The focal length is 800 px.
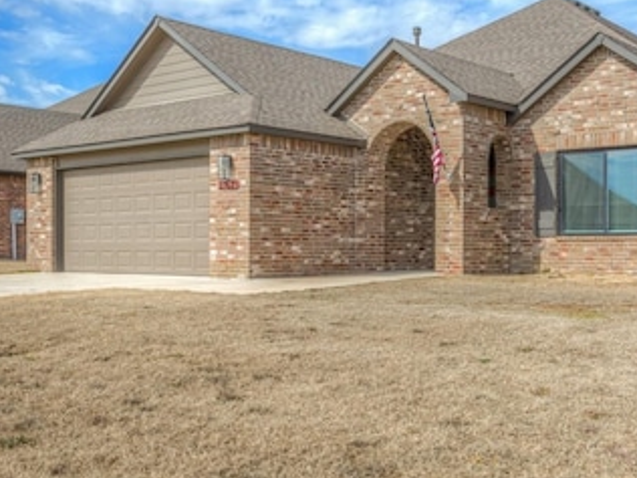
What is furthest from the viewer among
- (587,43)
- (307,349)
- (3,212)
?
(3,212)

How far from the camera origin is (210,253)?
53.9 ft

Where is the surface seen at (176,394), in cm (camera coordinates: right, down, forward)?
(-106, 117, 608)

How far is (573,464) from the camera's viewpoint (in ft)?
14.6

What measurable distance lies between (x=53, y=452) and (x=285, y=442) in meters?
1.38

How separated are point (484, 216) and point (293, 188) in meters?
4.05

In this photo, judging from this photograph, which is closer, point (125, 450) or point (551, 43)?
point (125, 450)

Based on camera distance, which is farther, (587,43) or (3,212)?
(3,212)

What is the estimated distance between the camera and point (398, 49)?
17036 millimetres

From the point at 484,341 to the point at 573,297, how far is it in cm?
437

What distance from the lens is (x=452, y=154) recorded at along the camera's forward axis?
1619 cm

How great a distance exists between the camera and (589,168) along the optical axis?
52.6 ft

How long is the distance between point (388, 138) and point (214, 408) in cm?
1264

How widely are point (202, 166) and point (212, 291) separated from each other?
4.72 metres

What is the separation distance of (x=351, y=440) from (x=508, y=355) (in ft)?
9.08

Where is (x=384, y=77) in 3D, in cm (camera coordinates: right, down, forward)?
(143, -348, 1747)

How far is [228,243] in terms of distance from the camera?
1599cm

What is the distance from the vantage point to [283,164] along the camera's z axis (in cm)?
1620

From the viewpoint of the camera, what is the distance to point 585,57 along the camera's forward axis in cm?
1587

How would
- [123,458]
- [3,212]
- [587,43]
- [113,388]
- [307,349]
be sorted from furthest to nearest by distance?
1. [3,212]
2. [587,43]
3. [307,349]
4. [113,388]
5. [123,458]

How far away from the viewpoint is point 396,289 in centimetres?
1314

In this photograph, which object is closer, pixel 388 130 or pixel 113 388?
pixel 113 388

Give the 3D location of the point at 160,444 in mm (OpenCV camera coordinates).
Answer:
(-965, 1263, 4966)
